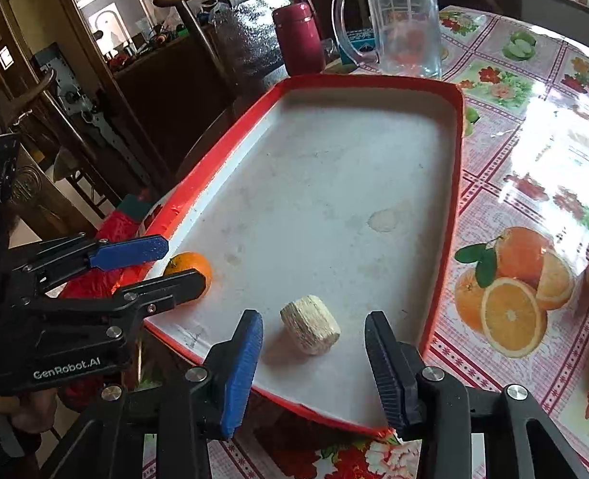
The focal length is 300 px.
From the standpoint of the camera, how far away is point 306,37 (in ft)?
1.31

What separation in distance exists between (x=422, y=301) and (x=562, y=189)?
16.4 cm

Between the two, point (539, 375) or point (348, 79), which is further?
point (348, 79)

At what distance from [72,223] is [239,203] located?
1.974 feet

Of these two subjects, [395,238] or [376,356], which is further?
[395,238]

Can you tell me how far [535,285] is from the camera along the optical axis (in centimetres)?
13.5

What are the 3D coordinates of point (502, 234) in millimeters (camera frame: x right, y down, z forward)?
(138, -3, 162)

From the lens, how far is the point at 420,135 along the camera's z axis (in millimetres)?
237

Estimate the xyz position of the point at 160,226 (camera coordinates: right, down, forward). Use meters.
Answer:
(-0.108, -0.010, 0.220)

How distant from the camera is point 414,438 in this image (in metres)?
0.06

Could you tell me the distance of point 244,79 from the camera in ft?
2.17

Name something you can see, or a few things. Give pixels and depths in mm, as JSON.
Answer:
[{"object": "pale cob-like chunk", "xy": [310, 330], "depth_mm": 139}]

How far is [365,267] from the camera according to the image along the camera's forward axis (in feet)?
0.58

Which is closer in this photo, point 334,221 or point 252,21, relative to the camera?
point 334,221

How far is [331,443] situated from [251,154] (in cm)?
25.5

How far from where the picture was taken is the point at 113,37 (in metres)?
0.84

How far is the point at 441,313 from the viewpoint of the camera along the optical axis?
14.7 cm

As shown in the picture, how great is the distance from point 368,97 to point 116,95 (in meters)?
1.02
